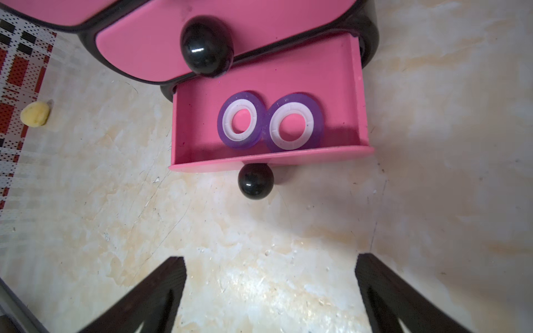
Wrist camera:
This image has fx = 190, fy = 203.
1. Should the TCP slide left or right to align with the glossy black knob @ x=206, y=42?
left
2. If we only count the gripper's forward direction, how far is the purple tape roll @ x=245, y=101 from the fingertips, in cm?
13 cm
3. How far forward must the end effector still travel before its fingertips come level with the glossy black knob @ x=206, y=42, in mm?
63 mm
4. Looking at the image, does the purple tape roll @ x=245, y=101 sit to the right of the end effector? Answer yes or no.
no
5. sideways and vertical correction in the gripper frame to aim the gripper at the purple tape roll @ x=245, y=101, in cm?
left 2 cm; up 6 cm
